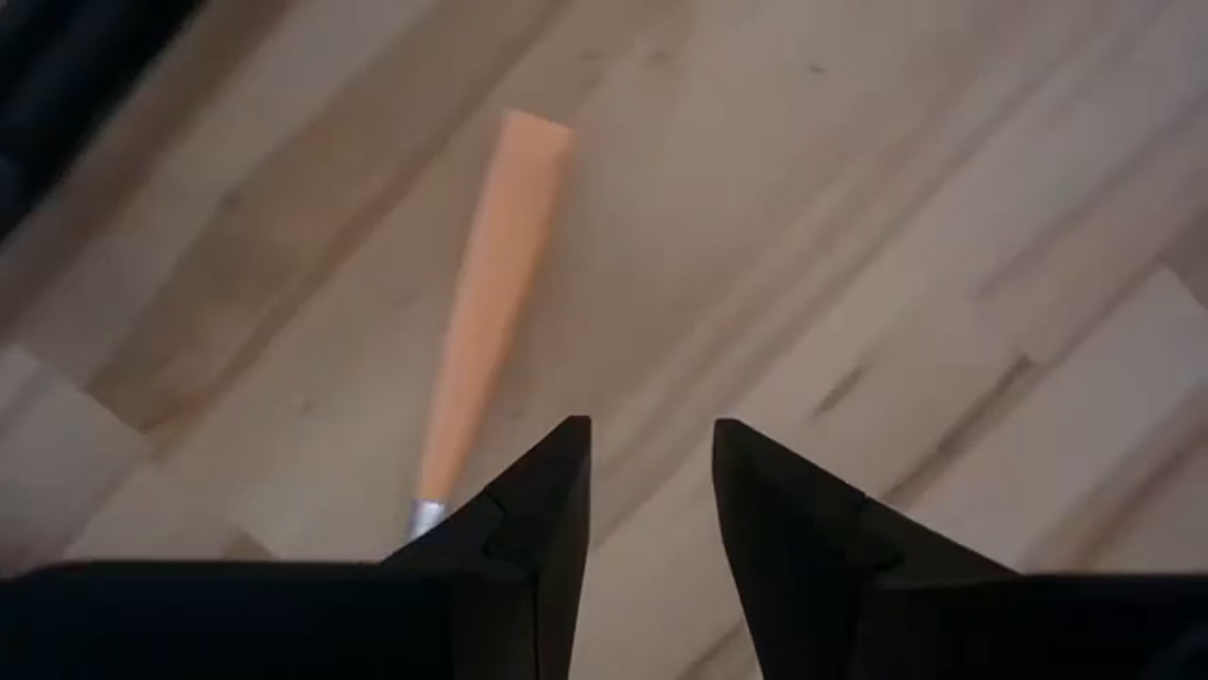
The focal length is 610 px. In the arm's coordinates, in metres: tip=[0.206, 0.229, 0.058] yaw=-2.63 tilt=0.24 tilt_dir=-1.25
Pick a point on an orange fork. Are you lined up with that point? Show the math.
Orange fork: pixel (487, 316)
Going straight down, the gripper lands at: (633, 385)
Error right in the picture: about -0.040 m
Error up in the picture: about 0.020 m
Picture right, in the arm's axes = (cos(yaw), sin(yaw)) = (cos(-2.63), sin(-2.63)) = (-0.872, -0.490)
Picture up, in the arm's axes = (-sin(yaw), cos(yaw)) = (0.490, -0.872)
Move = error right * picture right + error up * picture up = -0.040 * (-0.872, -0.490) + 0.020 * (0.490, -0.872) = (0.045, 0.002) m
New position = tip + move = (0.206, 0.229) + (0.045, 0.002) = (0.251, 0.231) m
Distance to move = sqrt(0.045^2 + 0.002^2) = 0.045 m
Lined up (within 0.02 m)? 0.045 >= 0.02, so no
